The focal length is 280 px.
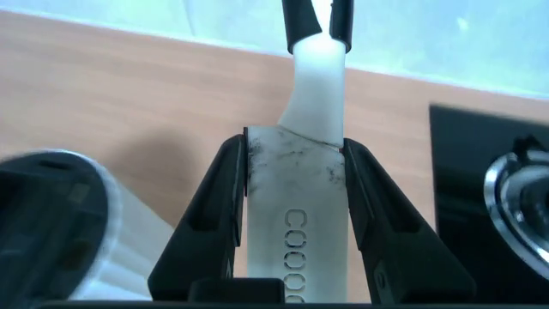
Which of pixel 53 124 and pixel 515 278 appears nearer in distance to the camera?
pixel 515 278

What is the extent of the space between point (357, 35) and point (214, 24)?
0.295m

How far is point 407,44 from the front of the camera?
1.695ft

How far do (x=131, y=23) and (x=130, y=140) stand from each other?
0.317m

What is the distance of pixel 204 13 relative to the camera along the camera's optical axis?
57.6 cm

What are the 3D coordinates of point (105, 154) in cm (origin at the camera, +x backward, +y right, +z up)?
(-50.4, -30.1, 0.0)

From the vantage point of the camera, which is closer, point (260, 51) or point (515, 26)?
point (515, 26)

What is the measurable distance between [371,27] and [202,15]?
0.341 m

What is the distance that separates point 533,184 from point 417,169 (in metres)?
0.174

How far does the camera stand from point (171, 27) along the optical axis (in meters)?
0.630

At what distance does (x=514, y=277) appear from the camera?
380 mm

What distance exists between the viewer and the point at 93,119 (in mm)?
532

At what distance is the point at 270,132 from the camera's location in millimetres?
126

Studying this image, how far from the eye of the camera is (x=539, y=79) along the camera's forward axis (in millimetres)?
509

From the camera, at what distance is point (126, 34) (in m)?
0.657

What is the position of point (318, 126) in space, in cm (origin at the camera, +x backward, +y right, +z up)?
(-12.4, 2.1, 1.2)

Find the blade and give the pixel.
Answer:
(295, 197)

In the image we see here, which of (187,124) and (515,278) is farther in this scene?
(187,124)
